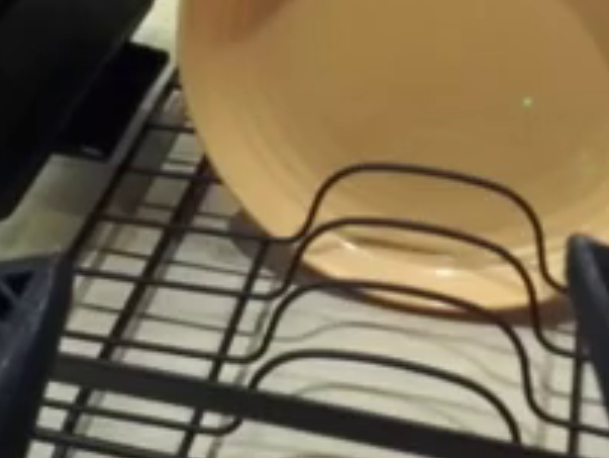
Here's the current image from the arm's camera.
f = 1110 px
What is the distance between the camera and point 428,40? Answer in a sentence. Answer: The camera sees point 428,40 at a depth of 35.8cm.
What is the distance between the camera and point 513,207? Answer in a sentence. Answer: The camera sees point 513,207 at a depth of 37.2cm.
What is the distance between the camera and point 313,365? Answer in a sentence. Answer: The camera sees point 313,365 at a depth of 37.0cm.
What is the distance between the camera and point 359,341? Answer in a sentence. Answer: The camera sees point 359,341 at a depth of 37.8cm.
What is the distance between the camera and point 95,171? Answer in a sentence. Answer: The camera sees point 95,171 at a depth of 43.9cm.
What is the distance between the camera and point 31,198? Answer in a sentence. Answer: The camera sees point 31,198 at a depth of 42.8cm.
